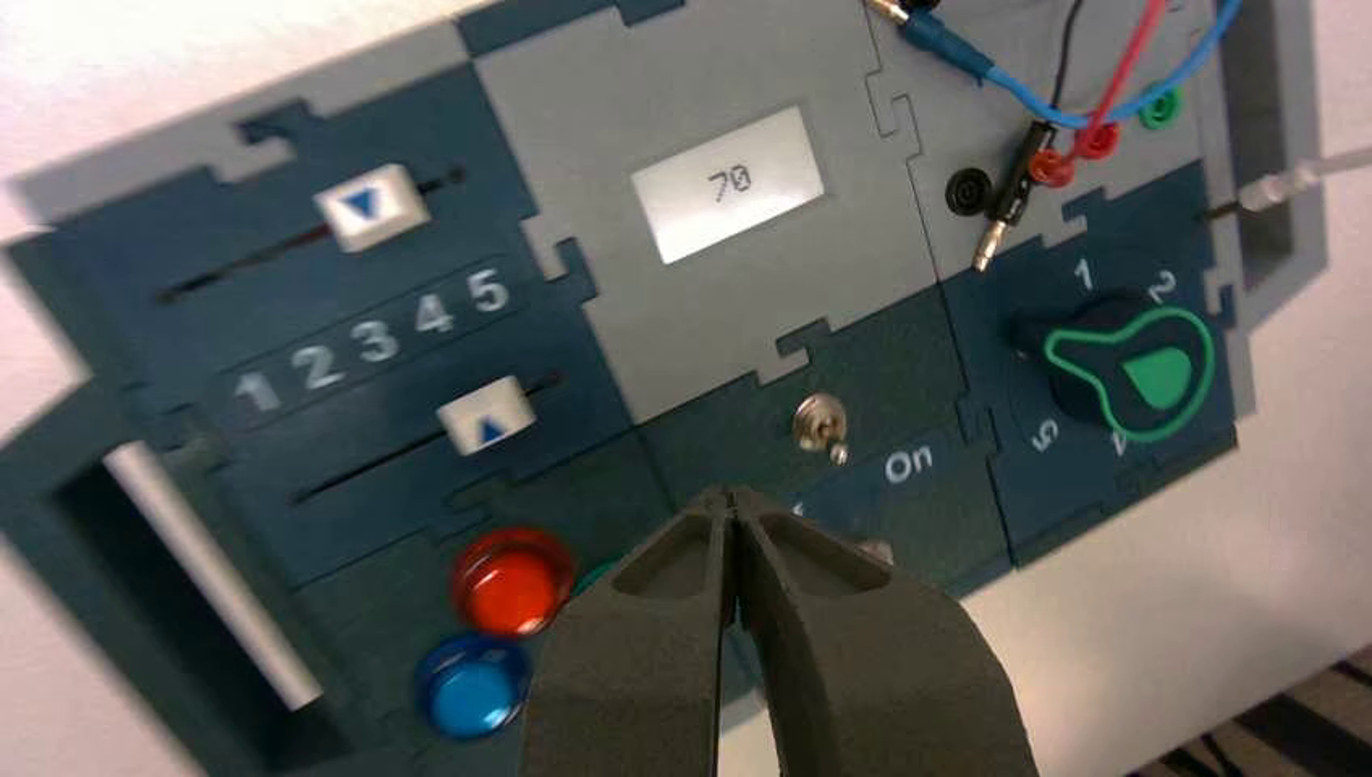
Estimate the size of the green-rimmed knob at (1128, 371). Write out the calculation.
Actual size ~ 4.8 cm
Opposite edges: (1056, 397), (1212, 343)
Size in the image = sqrt((1212 - 1056)**2 + (397 - 343)**2) = 165 px
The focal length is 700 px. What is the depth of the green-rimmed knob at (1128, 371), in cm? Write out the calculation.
Depth = focal length * actual size / size in the image = 700 * 4.8 / 165 = 20.4 cm
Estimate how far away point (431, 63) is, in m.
0.162
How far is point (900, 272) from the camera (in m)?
0.205
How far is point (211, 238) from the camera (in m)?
0.158
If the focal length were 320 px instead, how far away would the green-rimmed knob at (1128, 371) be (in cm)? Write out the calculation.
Depth = focal length * actual size / size in the image = 320 * 4.8 / 165 = 9.3 cm
